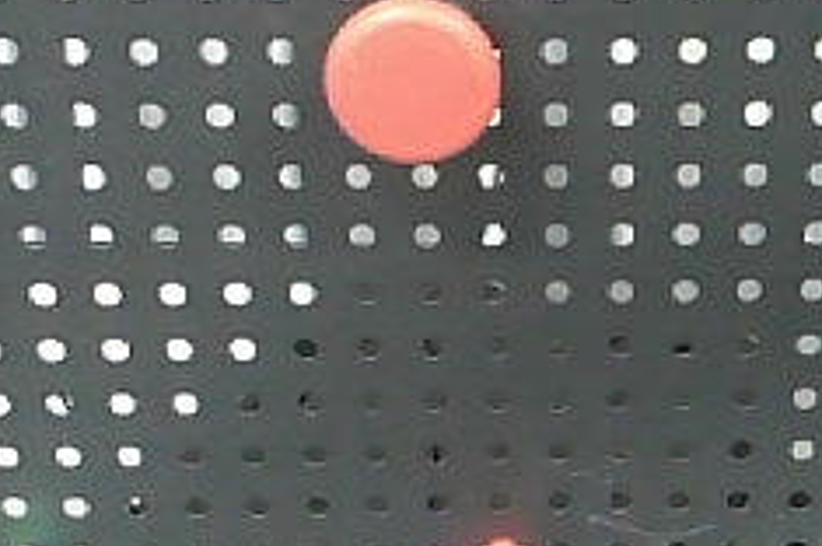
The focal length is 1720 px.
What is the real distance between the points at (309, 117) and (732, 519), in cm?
15.4
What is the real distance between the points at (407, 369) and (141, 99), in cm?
9.4
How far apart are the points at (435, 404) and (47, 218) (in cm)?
10.6
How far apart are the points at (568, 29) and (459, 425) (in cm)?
11.0
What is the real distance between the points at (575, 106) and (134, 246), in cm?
11.2
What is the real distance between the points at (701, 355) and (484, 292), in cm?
5.7
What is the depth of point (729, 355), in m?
0.433
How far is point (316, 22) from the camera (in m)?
0.394
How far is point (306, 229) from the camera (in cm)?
41.6
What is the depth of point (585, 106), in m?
0.404
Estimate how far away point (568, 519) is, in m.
0.456
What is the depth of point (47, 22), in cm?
39.3
